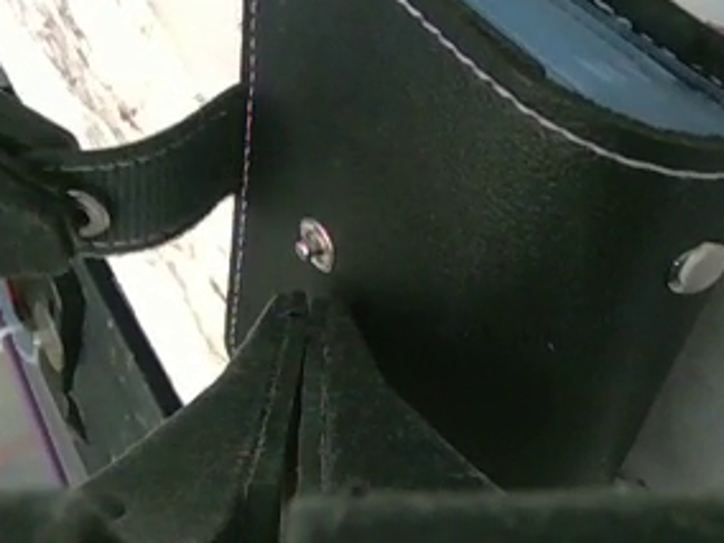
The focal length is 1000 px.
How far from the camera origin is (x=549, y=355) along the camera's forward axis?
10.8 centimetres

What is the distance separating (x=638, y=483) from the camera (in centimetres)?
13.6

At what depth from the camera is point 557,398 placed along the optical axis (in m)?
0.112

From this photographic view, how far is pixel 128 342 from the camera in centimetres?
35.5

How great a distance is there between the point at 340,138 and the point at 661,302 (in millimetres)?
47

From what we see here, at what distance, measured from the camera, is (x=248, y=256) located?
16.9 centimetres

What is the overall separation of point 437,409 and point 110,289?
0.261 m

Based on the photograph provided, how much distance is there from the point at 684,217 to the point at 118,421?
325mm

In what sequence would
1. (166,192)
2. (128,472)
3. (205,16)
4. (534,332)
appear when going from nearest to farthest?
(128,472) → (534,332) → (166,192) → (205,16)

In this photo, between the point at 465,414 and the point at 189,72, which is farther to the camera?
the point at 189,72

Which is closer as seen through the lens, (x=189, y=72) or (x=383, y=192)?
(x=383, y=192)

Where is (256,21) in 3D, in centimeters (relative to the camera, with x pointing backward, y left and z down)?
(-13.9, 1.5, -3.5)

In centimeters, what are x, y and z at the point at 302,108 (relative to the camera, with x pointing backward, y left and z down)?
(-13.5, 0.8, -2.2)

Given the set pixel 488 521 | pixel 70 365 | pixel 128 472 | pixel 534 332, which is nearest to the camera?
pixel 488 521

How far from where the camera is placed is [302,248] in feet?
0.490

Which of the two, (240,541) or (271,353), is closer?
(240,541)

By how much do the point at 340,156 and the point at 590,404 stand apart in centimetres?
4.5

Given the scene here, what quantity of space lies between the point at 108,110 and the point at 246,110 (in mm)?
146

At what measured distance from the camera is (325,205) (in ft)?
0.454

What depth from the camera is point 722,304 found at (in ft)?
0.372

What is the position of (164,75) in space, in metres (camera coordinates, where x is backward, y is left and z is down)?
(-0.239, 0.048, -0.048)

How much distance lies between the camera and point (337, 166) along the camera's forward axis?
5.18 inches

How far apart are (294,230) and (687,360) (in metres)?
0.060
